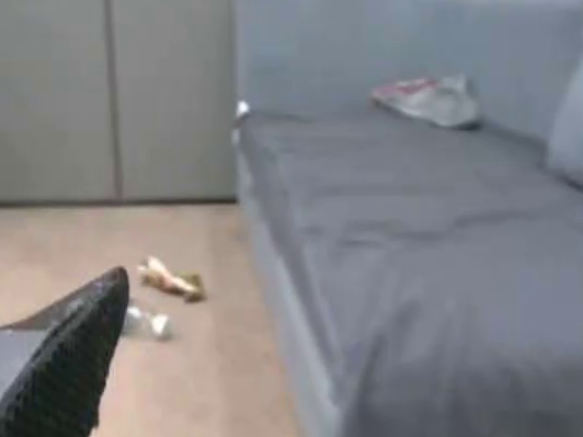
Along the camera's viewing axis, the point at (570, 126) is 3 ft out.
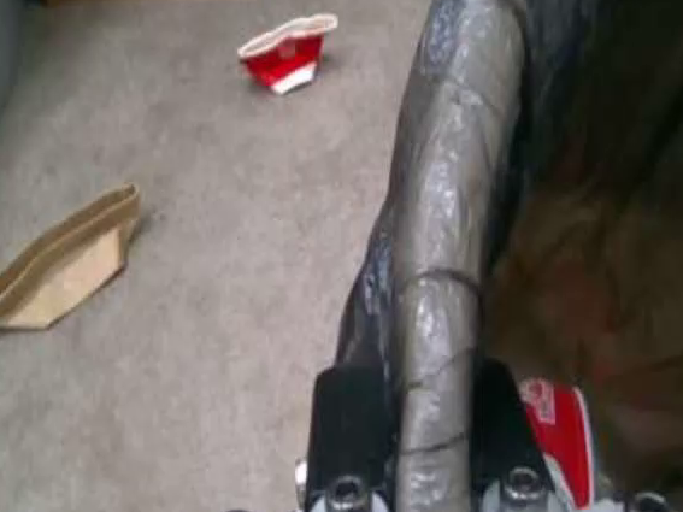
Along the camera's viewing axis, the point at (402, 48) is 3 ft out.
